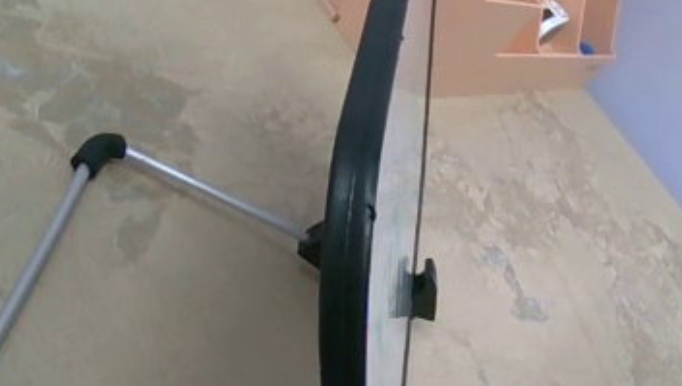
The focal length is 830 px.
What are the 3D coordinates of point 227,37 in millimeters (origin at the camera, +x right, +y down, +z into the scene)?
(-60, -81, 464)

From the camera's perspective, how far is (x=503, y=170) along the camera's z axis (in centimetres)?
57.4

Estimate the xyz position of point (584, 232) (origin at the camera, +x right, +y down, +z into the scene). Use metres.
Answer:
(0.177, 0.029, 0.594)

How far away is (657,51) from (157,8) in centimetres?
52.2

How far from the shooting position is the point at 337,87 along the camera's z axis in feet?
1.648

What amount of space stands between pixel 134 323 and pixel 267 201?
0.354 feet

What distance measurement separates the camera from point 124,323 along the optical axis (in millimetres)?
304

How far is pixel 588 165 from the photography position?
2.221ft

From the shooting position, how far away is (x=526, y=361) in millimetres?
447

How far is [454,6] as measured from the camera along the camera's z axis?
495mm

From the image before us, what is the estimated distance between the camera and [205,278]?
34.3 centimetres

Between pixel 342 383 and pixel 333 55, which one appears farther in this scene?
pixel 333 55

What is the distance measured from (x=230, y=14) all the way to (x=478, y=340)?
0.226 metres

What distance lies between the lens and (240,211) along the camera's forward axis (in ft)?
1.251

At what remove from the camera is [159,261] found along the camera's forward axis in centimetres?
33.3

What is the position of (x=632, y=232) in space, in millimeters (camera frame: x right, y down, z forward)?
(234, 31, 649)

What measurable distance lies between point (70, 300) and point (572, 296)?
335mm

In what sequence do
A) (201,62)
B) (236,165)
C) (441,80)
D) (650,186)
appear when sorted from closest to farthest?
(236,165)
(201,62)
(441,80)
(650,186)

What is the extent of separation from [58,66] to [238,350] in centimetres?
14.5

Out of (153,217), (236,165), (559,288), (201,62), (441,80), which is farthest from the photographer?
(441,80)

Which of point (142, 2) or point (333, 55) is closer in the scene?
point (142, 2)

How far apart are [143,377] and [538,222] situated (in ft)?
1.094

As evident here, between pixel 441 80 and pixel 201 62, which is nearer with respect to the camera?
pixel 201 62
